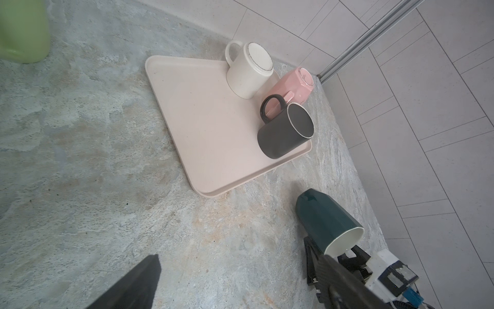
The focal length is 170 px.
- Is the white mug @ [249, 72] more than 6.7 centimetres in width? Answer in JSON.
- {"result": true}
- Depth to the pink mug @ [294, 87], please. Answer in cm. Answer in JSON.
- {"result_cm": 38.1}
